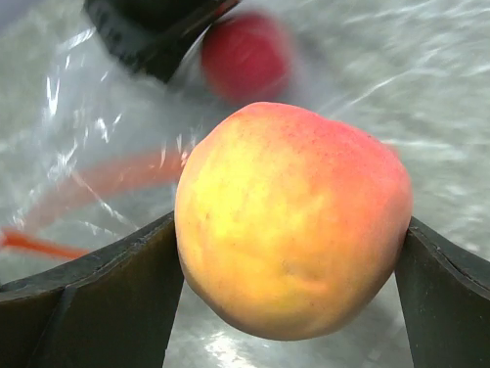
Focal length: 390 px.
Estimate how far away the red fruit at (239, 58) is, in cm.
29.2
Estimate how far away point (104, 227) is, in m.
0.312
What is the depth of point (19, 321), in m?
0.061
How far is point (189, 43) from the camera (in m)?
0.300
